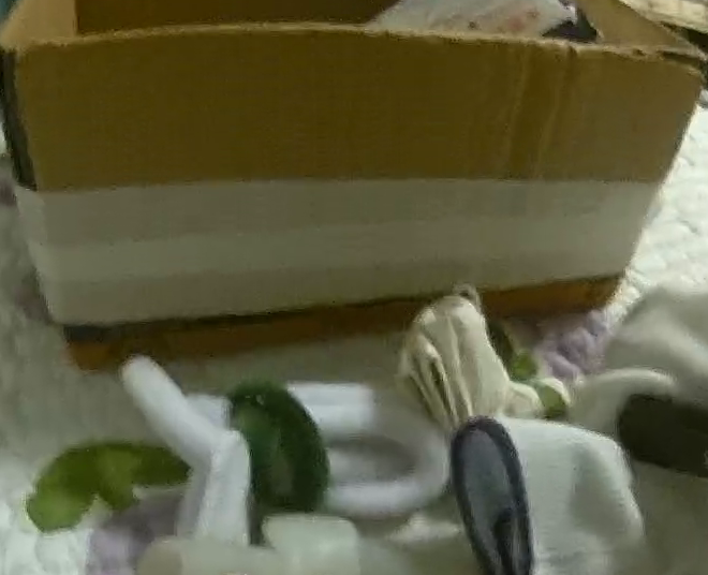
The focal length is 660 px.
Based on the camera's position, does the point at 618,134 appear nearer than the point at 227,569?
No

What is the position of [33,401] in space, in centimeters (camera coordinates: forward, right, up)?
(19.3, -10.3, -3.4)

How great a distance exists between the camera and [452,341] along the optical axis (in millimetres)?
182

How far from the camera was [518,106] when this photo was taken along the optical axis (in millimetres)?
182

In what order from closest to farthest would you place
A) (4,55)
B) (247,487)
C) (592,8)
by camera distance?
(4,55) < (247,487) < (592,8)

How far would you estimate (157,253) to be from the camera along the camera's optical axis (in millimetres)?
179

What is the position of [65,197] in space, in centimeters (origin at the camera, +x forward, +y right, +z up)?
(15.9, -7.2, 2.6)

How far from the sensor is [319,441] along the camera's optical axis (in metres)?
0.17

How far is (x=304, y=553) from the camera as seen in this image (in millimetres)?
151

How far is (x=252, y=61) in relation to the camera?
0.15 meters

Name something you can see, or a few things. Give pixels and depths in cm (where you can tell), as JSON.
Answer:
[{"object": "cardboard box", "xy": [334, 107], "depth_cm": 16.5}, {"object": "green ring", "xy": [282, 440]}]

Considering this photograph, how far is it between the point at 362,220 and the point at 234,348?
6.3 cm

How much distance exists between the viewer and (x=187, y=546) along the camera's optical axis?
13.4 cm

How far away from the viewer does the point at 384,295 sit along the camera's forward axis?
216mm

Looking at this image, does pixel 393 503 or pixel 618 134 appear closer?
pixel 393 503

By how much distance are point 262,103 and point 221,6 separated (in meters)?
0.19

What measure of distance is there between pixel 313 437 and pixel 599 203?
5.09 inches
